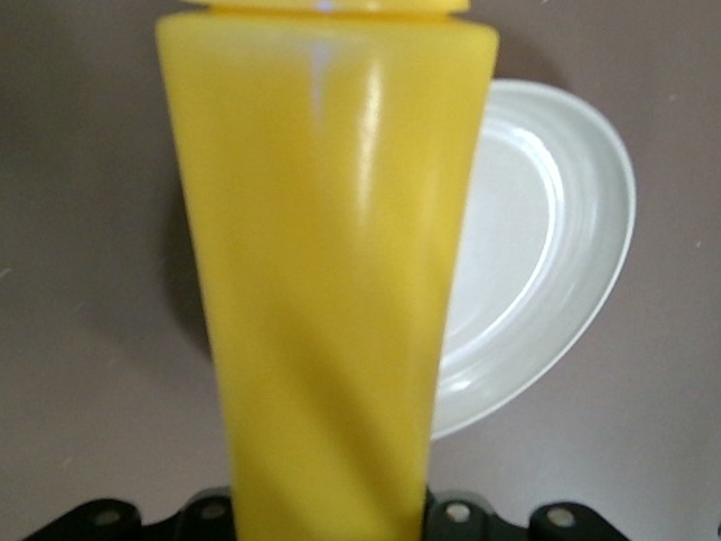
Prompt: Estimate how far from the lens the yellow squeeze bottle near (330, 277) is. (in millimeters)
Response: The depth of the yellow squeeze bottle near (330, 277) is 79 mm.

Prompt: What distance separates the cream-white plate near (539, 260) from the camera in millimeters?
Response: The camera is separated from the cream-white plate near (539, 260) by 307 mm.

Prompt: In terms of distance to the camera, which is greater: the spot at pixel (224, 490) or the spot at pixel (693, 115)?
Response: Comparing the spot at pixel (693, 115) and the spot at pixel (224, 490), the more distant object is the spot at pixel (693, 115).

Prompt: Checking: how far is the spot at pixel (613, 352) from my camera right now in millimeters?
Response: The image puts the spot at pixel (613, 352) at a depth of 408 mm.

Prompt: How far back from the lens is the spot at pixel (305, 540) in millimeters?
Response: The distance from the camera to the spot at pixel (305, 540) is 99 mm.

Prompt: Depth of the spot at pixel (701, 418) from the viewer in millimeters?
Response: By my estimate, the spot at pixel (701, 418) is 539 mm from the camera.

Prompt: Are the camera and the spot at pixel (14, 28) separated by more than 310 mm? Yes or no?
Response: No

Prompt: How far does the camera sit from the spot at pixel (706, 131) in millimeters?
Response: Relative to the camera, the spot at pixel (706, 131) sits at a depth of 312 mm.

